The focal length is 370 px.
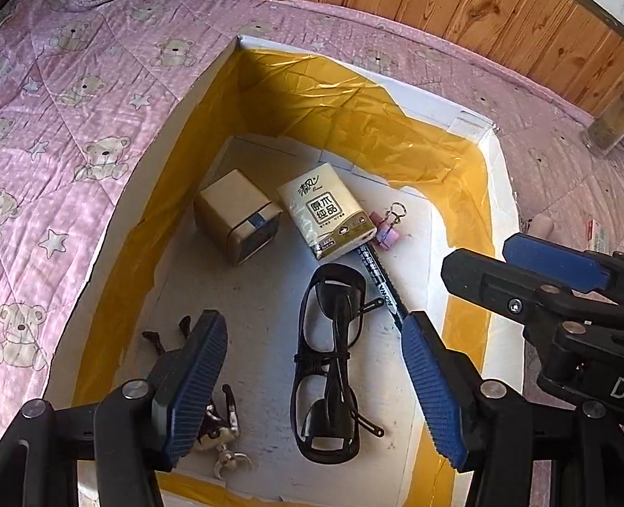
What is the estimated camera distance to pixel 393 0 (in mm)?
485

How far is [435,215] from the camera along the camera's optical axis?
0.354 metres

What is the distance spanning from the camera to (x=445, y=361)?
89 millimetres

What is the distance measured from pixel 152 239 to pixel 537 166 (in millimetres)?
500

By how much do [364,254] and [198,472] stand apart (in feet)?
0.718

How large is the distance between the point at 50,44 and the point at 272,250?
432mm

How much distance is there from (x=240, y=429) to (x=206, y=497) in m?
0.083

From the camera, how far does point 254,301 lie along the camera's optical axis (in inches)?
11.17

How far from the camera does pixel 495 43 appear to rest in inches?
19.97

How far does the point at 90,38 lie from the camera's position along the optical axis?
0.376 metres

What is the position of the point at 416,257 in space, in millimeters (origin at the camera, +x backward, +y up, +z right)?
(-333, -4, 98)

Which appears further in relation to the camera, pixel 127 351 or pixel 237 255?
pixel 237 255

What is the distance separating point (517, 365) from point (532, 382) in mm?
176

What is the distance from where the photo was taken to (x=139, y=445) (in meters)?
0.061

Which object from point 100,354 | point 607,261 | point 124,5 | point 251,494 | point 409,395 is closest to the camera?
point 607,261

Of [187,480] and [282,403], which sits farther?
[282,403]

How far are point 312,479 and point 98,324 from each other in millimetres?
180

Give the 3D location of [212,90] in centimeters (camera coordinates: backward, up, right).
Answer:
(-24.5, 12.0, -7.5)

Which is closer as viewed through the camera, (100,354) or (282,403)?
(100,354)

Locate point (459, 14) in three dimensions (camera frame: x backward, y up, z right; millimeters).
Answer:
(-478, 394, 248)

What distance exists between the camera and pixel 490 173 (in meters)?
0.255

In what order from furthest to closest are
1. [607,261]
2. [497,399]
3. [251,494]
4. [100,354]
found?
[251,494] > [100,354] > [607,261] > [497,399]

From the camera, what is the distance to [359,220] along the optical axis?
0.293 meters
